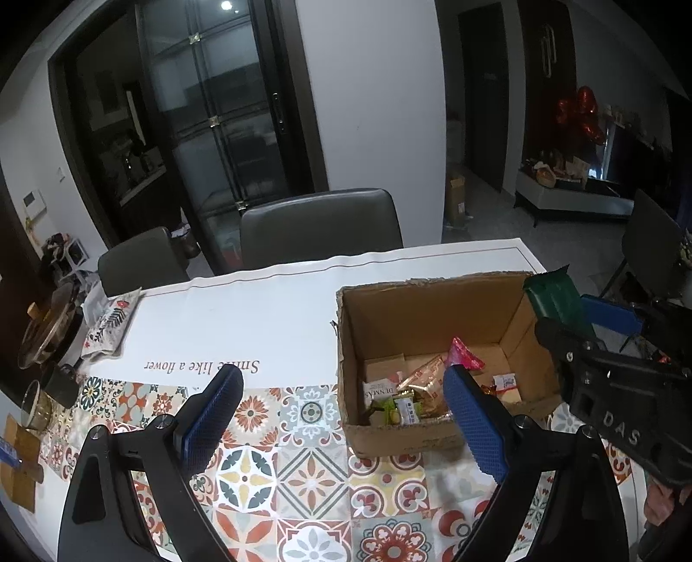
**Question:** The green packet @ (556, 298) is how far from the camera? In m, please. Answer in a sentence.
**Answer:** The depth at the green packet @ (556, 298) is 0.130 m.

**Question:** Distance between the patterned tablecloth @ (277, 476) and the open cardboard box @ (402, 441) please
In m, please. Answer in a sentence.
**Answer:** Going straight from the patterned tablecloth @ (277, 476) to the open cardboard box @ (402, 441) covers 0.182 m.

**Question:** Which one is closer to the lens, the open cardboard box @ (402, 441) or the patterned tablecloth @ (277, 476), in this image? Answer in a sentence.
**Answer:** Of the two, the open cardboard box @ (402, 441) and the patterned tablecloth @ (277, 476), the one nearest the camera is the open cardboard box.

